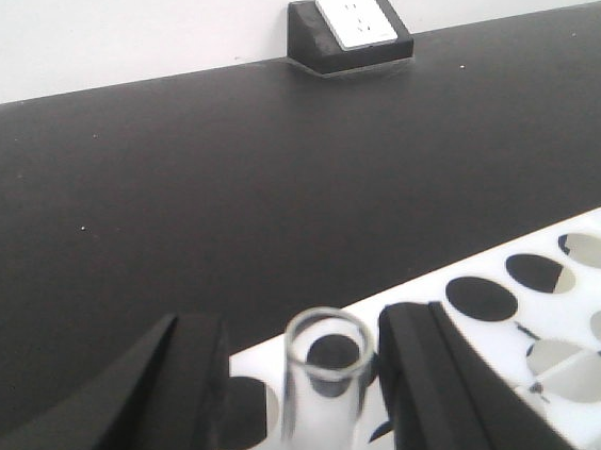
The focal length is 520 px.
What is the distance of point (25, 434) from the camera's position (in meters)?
0.07

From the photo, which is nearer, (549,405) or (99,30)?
(549,405)

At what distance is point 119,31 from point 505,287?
53.6cm

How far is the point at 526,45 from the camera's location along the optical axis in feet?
2.43

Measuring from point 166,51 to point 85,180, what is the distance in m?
0.26

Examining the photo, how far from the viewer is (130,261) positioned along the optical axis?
0.34 meters

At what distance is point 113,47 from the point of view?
585 millimetres

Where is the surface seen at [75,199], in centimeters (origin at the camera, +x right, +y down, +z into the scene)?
(-17.2, -2.0, 40.3)

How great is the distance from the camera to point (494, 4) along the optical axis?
2.813 feet

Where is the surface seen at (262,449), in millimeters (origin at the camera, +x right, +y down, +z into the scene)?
(-9, 55, 131)

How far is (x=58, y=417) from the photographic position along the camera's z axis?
7.7 cm

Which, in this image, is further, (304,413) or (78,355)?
(78,355)

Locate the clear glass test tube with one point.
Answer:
(323, 405)

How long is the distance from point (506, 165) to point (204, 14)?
1.281 ft

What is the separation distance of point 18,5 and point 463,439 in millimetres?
590

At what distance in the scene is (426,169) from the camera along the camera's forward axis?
446 mm

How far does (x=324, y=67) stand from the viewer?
0.64 m

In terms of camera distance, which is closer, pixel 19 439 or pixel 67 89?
pixel 19 439
